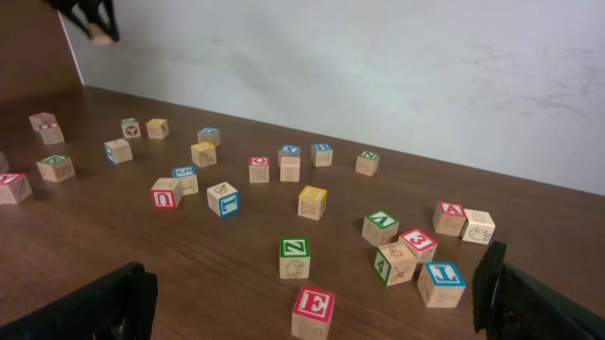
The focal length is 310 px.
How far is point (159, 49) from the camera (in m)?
0.770
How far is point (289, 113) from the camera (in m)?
0.691
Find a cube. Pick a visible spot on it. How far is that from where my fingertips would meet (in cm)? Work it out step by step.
Where the fingertips would meet: at (299, 281), depth: about 9.5 cm
Cube: at (441, 284), depth: about 28.3 cm
Ahead = object depth - fingertip depth = 28.3 - 9.5 = 18.8 cm
Right of the fingertips: about 13.2 cm
Down from the fingertips: about 7.3 cm
Distance = sqrt(ahead^2 + right^2 + down^2) = sqrt(18.8^2 + 13.2^2 + 7.3^2) = 24.1 cm
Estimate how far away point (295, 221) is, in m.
0.406
